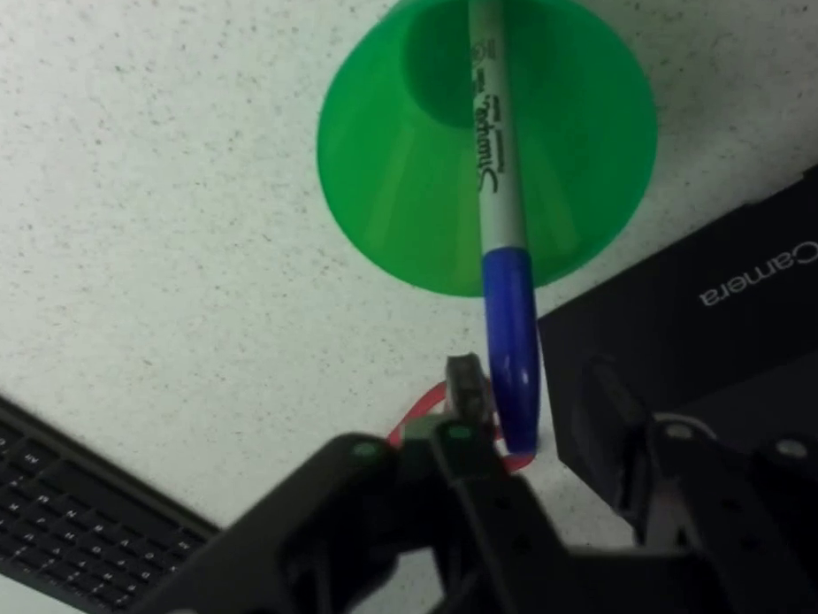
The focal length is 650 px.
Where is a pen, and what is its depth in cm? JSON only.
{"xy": [508, 284], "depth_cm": 15.8}
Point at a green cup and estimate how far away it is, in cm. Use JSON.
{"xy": [394, 122], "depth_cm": 19.8}
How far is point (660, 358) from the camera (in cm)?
21.7
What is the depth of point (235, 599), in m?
0.085
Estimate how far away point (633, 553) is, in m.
0.097
